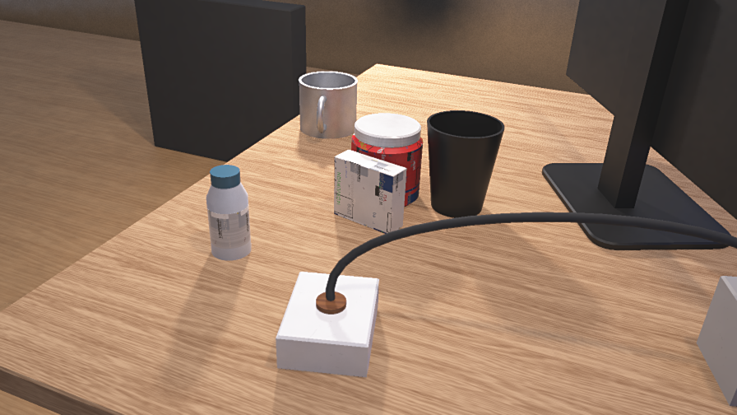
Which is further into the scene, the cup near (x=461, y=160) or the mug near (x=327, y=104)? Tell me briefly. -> The mug sits farther back.
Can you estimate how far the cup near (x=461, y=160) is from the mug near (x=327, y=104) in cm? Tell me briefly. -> It comes to 30.1cm.
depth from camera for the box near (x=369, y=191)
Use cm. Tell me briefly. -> I'd estimate 71.6cm.
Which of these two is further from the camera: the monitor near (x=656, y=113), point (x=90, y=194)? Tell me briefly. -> Farther: point (x=90, y=194)
